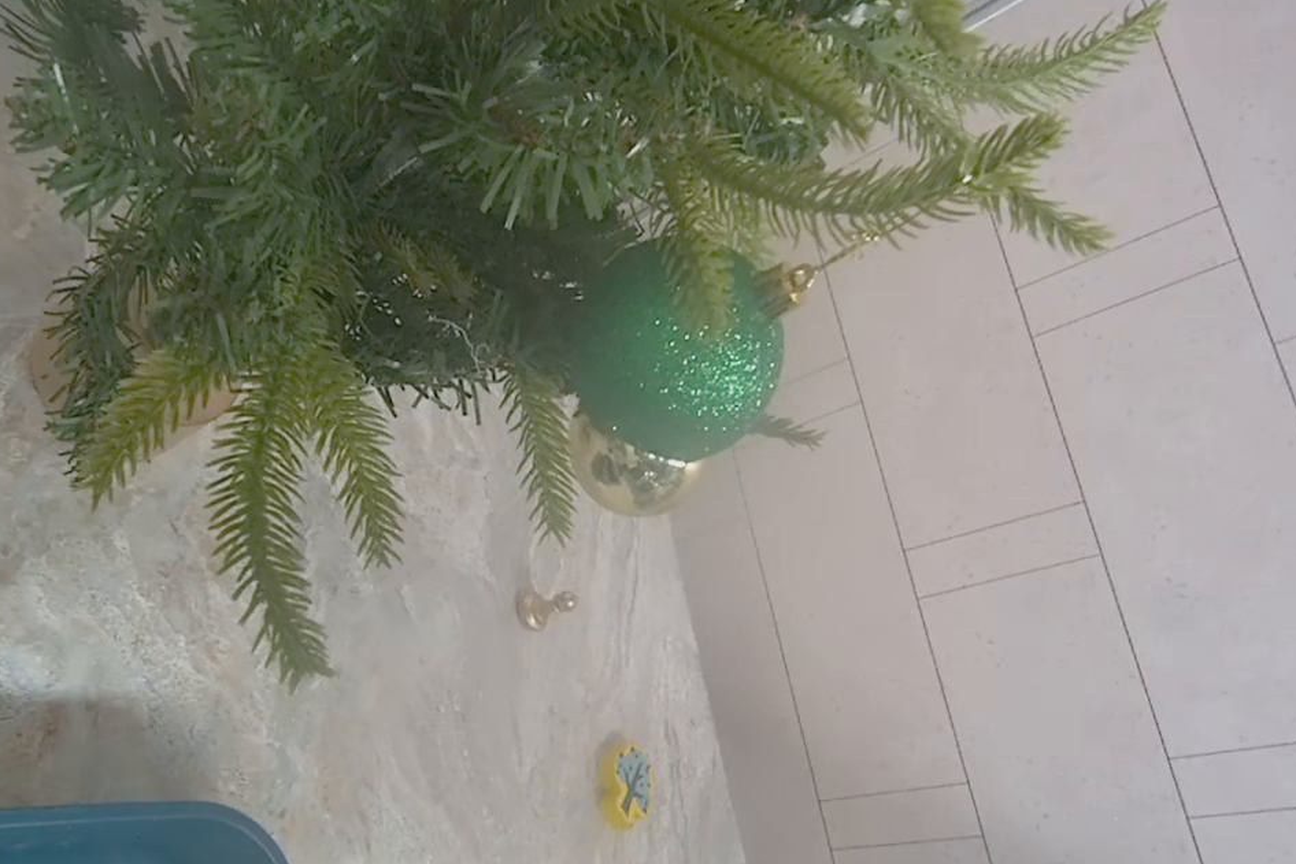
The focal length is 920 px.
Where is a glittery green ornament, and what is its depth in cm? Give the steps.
Pixel: (673, 384)
Edge pixels: (580, 345), (781, 364)
Apparent size = √((781 - 580)² + (364 - 345)²) = 202 px
Actual size ≈ 5.3 cm
Depth = focal length × actual size / apparent size = 920 × 5.3 / 202 = 24.1 cm
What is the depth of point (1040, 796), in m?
0.680
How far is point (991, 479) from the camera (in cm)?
70.5
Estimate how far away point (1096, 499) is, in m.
0.662
